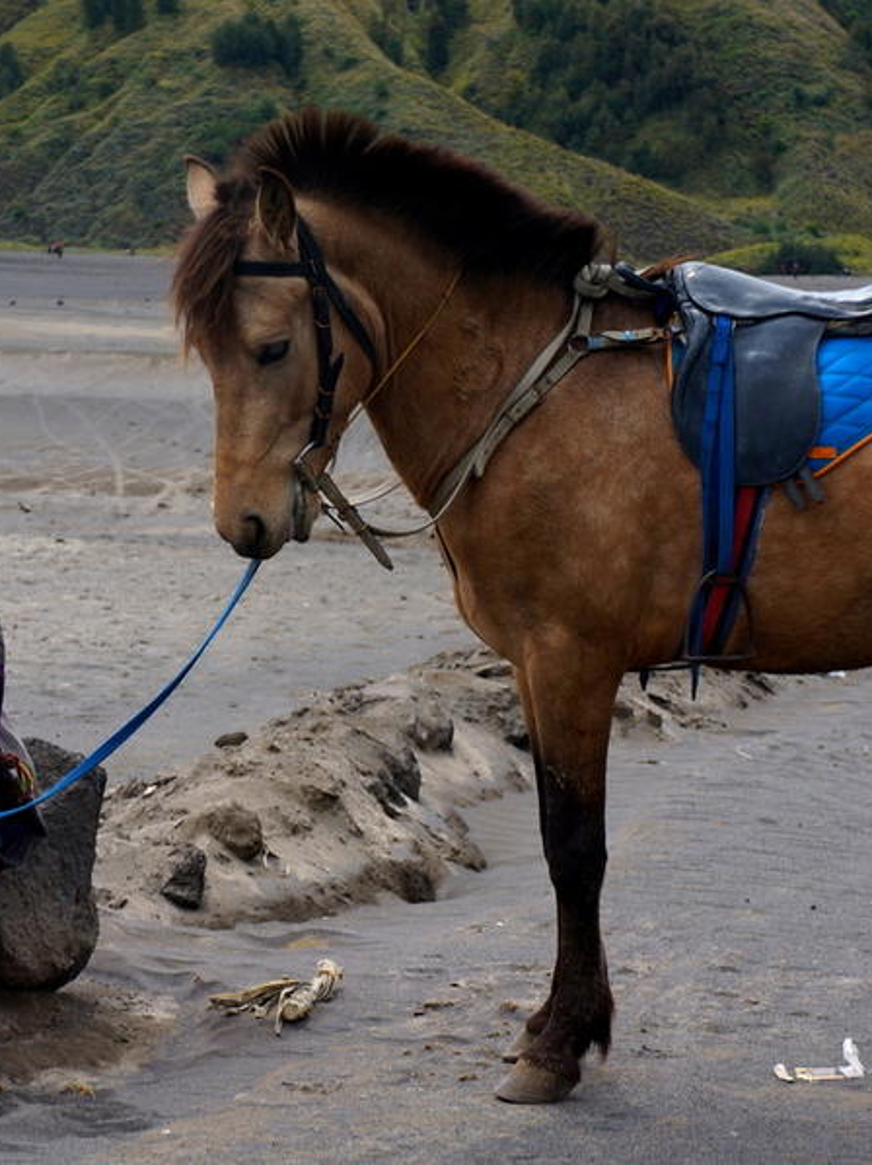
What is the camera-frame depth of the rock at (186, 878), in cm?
644.9
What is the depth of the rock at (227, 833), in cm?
682.8
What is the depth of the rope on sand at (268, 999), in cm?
564.1
